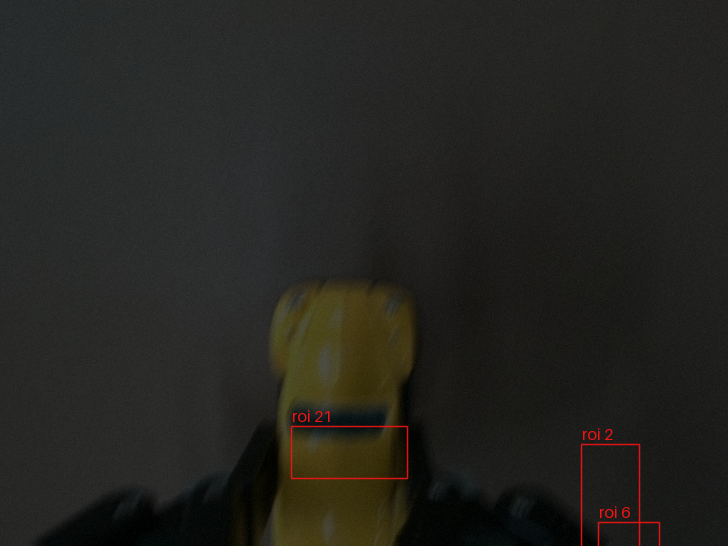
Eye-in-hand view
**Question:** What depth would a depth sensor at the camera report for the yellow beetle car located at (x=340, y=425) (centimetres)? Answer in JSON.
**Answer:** {"value_cm": 13.7}

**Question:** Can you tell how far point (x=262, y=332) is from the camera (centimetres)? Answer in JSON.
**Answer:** {"value_cm": 16.6}

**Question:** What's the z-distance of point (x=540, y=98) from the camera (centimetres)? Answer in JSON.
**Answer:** {"value_cm": 15.8}

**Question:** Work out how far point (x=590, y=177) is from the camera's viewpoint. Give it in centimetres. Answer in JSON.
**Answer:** {"value_cm": 16.0}

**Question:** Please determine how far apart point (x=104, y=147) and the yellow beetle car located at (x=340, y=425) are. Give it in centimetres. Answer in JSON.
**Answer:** {"value_cm": 12.5}

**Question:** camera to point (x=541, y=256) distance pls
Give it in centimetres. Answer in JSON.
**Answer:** {"value_cm": 16.2}

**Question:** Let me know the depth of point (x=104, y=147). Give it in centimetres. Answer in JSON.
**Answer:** {"value_cm": 16.2}

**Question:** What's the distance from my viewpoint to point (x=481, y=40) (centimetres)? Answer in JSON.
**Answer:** {"value_cm": 15.7}

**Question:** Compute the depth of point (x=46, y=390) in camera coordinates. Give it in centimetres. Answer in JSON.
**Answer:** {"value_cm": 16.9}

